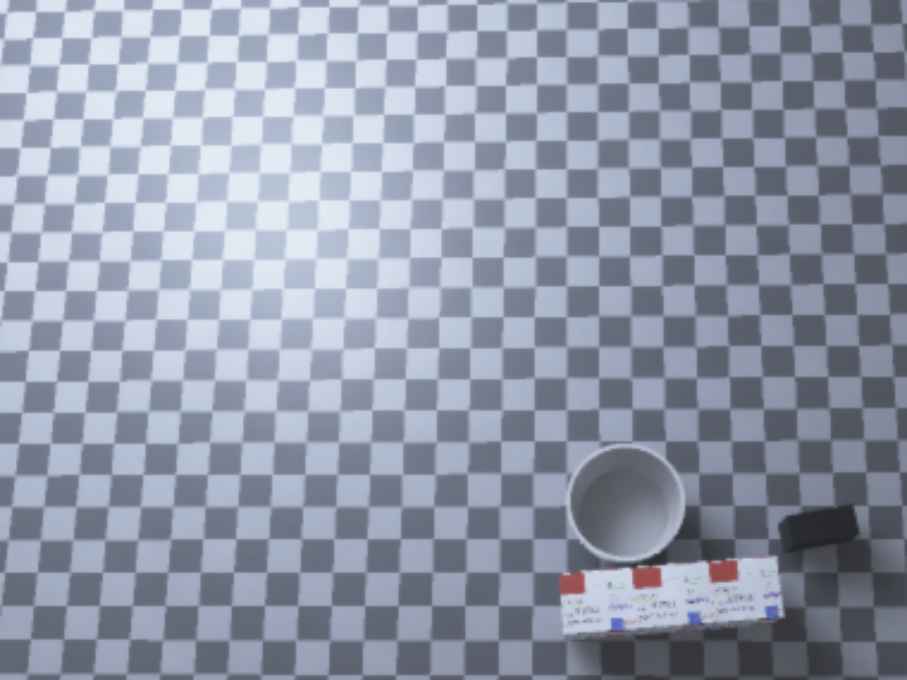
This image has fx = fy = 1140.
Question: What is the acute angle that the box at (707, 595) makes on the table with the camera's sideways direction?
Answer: 3°

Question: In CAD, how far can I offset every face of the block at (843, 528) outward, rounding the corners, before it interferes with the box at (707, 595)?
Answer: 1 inch

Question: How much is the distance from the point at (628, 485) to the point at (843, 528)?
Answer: 8 inches

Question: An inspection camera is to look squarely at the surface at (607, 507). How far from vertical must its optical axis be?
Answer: 0°

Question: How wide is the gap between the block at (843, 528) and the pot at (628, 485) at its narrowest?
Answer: 4 inches

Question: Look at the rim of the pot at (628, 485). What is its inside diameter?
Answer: 4 inches

